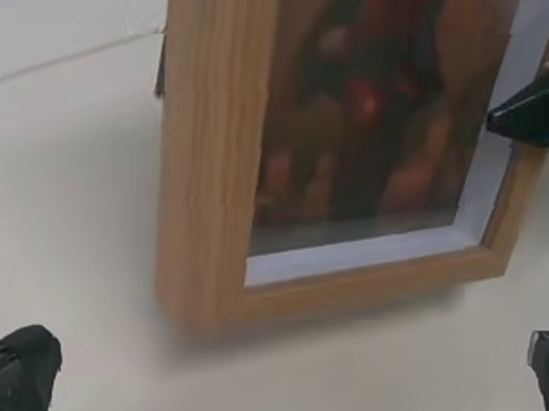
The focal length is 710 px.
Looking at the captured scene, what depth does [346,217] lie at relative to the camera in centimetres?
20.1

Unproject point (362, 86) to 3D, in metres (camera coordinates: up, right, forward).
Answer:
(0.029, 0.022, 0.183)

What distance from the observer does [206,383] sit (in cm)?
19.8

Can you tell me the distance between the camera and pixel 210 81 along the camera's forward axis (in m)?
0.154

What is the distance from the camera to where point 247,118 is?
0.162 metres

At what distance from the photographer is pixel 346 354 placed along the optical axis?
0.215 meters

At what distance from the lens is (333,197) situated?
19.6 centimetres

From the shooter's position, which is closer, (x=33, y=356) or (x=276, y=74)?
(x=33, y=356)

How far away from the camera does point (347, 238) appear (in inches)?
8.10

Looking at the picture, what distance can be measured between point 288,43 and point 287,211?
46 millimetres

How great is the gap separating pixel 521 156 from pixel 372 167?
0.047m

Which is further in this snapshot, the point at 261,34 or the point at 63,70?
the point at 63,70

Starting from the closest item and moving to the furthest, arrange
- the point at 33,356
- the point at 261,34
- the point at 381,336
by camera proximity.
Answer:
the point at 33,356 → the point at 261,34 → the point at 381,336

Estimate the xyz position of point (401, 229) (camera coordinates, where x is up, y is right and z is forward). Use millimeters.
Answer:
(-8, 38, 215)

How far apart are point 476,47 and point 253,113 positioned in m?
0.071

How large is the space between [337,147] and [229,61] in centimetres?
4.6

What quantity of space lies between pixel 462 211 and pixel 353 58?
0.072 metres

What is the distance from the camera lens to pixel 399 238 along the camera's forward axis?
8.45 inches

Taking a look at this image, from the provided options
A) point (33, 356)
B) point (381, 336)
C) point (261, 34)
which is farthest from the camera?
point (381, 336)

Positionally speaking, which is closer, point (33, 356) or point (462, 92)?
point (33, 356)

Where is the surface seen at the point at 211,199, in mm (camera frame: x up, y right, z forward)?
(1, -15, 167)

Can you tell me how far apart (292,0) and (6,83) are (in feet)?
0.559

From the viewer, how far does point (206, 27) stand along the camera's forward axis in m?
0.152
